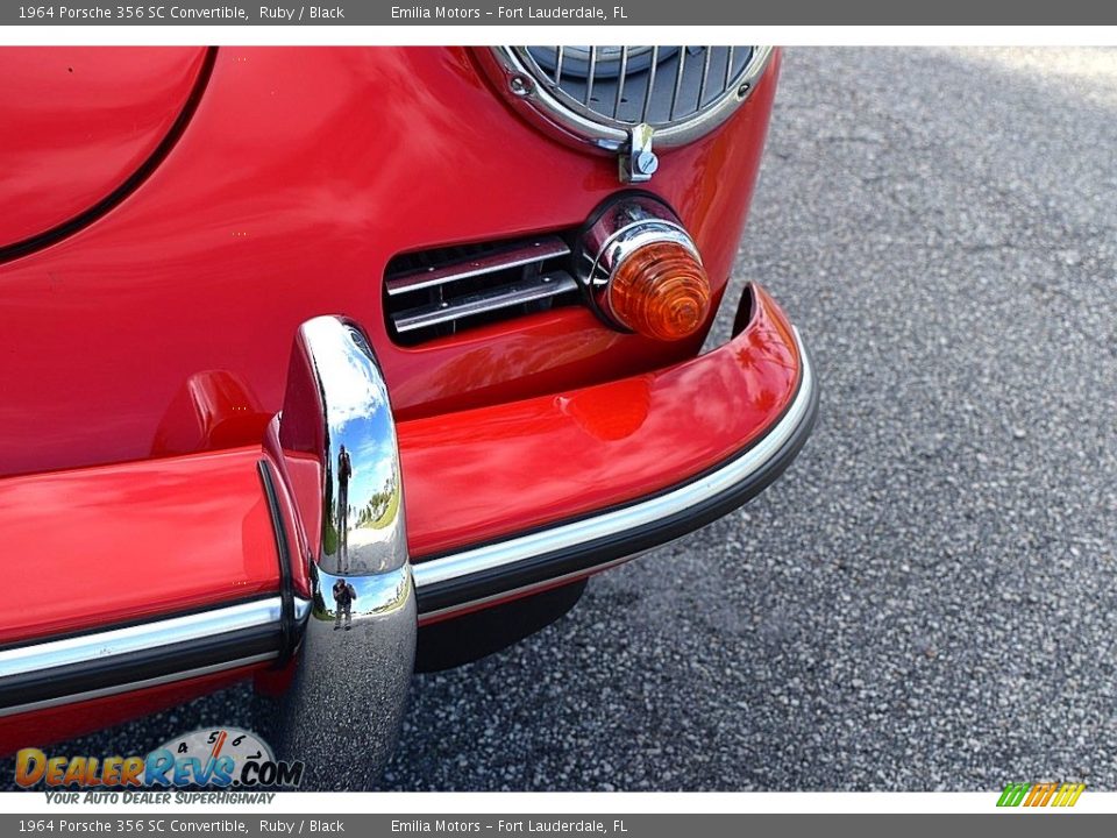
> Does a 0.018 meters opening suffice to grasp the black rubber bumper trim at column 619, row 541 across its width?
No
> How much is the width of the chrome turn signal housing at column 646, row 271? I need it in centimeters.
7 centimeters
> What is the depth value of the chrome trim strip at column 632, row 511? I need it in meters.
1.01 meters
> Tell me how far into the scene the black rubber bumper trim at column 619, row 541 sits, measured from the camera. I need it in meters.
1.01 meters
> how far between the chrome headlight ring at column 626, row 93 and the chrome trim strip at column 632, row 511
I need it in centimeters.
26 centimeters
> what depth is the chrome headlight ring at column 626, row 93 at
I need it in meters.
0.99 meters
